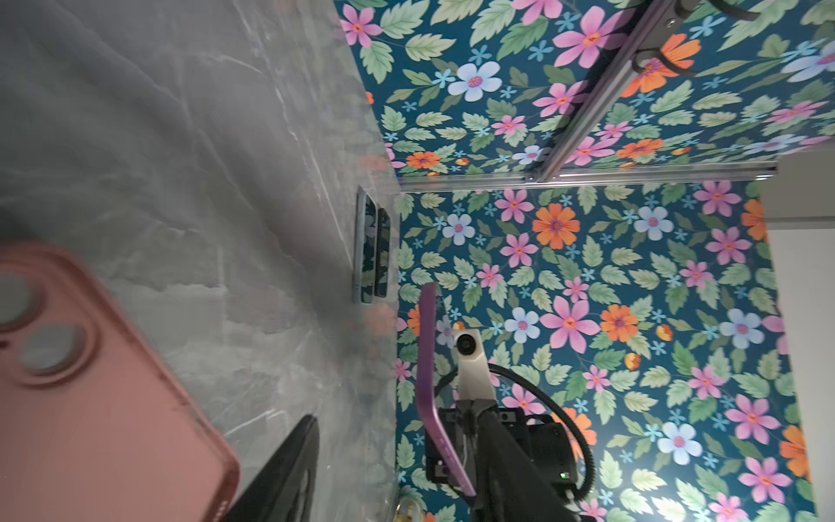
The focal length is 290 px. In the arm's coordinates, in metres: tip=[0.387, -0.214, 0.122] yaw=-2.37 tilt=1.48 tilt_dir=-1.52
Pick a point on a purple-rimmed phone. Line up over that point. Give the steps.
Purple-rimmed phone: pixel (427, 412)
Going straight down, the gripper lands at: (109, 428)
Offset right in the image ≈ 0.048 m
Offset up in the image ≈ 0.002 m
Image right, in the arm's axes = (cos(yaw), sin(yaw)) = (cos(-2.37), sin(-2.37)) = (-0.717, -0.697)
Image up, in the arm's axes = (-sin(yaw), cos(yaw)) = (0.697, -0.717)
Move = offset right × image right + offset up × image up = 0.048 × (-0.717, -0.697) + 0.002 × (0.697, -0.717) = (-0.033, -0.035) m
Target = tip + move = (0.387, -0.214) + (-0.033, -0.035) = (0.354, -0.249) m
Distance to move = √((-0.033)² + (-0.035)²) = 0.048 m
Lined up before moving (within 0.02 m)? 0.048 ≥ 0.02, so no
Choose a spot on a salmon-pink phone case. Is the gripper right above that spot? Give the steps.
Salmon-pink phone case: pixel (114, 450)
Going straight down, the gripper lands at: (109, 428)
Offset right in the image ≈ 0.004 m
Offset up in the image ≈ -0.007 m
Image right, in the arm's axes = (cos(yaw), sin(yaw)) = (cos(-2.37), sin(-2.37)) = (-0.717, -0.697)
Image up, in the arm's axes = (-sin(yaw), cos(yaw)) = (0.697, -0.717)
Move = offset right × image right + offset up × image up = 0.004 × (-0.717, -0.697) + (-0.007) × (0.697, -0.717) = (-0.008, 0.002) m
Target = tip + move = (0.387, -0.214) + (-0.008, 0.002) = (0.379, -0.212) m
Distance to move = √((-0.008)² + 0.002²) = 0.008 m
Lined up (within 0.02 m)? 0.008 < 0.02, so yes
